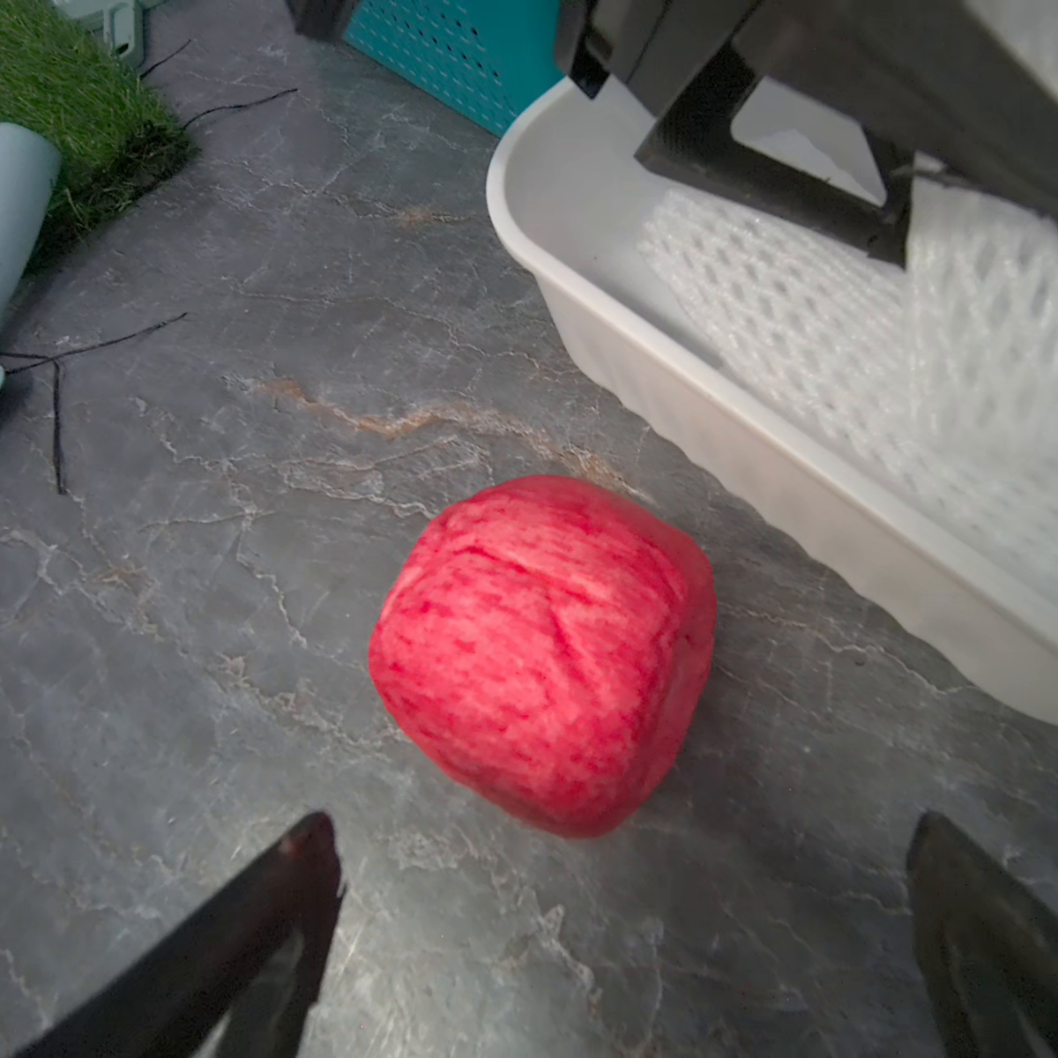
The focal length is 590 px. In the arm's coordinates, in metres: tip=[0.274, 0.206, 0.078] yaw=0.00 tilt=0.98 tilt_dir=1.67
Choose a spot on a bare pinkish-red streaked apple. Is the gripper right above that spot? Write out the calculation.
Bare pinkish-red streaked apple: pixel (545, 654)
Spot straight below the gripper: (656, 858)
Error right in the picture ≈ -0.013 m
Error up in the picture ≈ 0.029 m
Picture right, in the arm's axes = (cos(yaw), sin(yaw)) = (cos(0.00), sin(0.00)) = (1.000, 0.000)
Picture up, in the arm's axes = (-sin(yaw), cos(yaw)) = (0.000, 1.000)
Move = error right × picture right + error up × picture up = -0.013 × (1.000, 0.000) + 0.029 × (0.000, 1.000) = (-0.013, 0.029) m
Goal = tip + move = (0.274, 0.206) + (-0.013, 0.029) = (0.261, 0.235) m
Length of the move = √((-0.013)² + 0.029²) = 0.032 m
Lined up (within 0.02 m)? 0.032 ≥ 0.02, so no
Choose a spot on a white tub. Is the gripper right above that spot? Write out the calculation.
White tub: pixel (681, 366)
Spot straight below the gripper: (656, 858)
Error right in the picture ≈ 0.014 m
Error up in the picture ≈ 0.092 m
Picture right, in the arm's axes = (cos(yaw), sin(yaw)) = (cos(0.00), sin(0.00)) = (1.000, 0.000)
Picture up, in the arm's axes = (-sin(yaw), cos(yaw)) = (0.000, 1.000)
Move = error right × picture right + error up × picture up = 0.014 × (1.000, 0.000) + 0.092 × (0.000, 1.000) = (0.014, 0.092) m
Goal = tip + move = (0.274, 0.206) + (0.014, 0.092) = (0.288, 0.298) m
Length of the move = √(0.014² + 0.092²) = 0.093 m
Lined up (within 0.02 m)? 0.093 ≥ 0.02, so no
